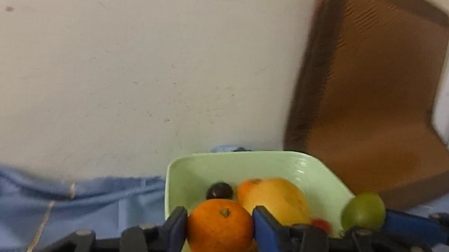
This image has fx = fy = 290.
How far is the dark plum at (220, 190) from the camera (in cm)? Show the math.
True span ≈ 2.7 cm
Edge pixels: (207, 190), (233, 190)
Apparent span = 233 - 207 = 26 px
Depth = focal length · true span / apparent span = 290 · 2.7 / 26 = 30.1 cm
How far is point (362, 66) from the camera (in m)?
0.321
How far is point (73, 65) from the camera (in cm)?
23.5
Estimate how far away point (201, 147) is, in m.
0.333
